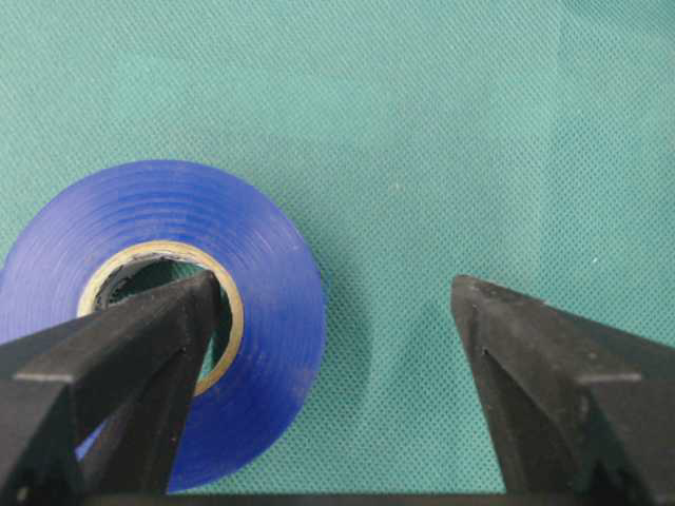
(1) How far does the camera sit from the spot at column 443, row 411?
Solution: 17.3 centimeters
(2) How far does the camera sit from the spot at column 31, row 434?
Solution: 7.8 centimeters
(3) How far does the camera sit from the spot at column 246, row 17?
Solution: 17.3 centimeters
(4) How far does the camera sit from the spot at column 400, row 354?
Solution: 17.3 centimeters
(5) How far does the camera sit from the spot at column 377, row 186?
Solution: 17.4 centimeters
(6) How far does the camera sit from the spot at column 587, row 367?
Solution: 9.0 centimeters
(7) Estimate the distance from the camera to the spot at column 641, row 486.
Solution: 7.8 centimeters
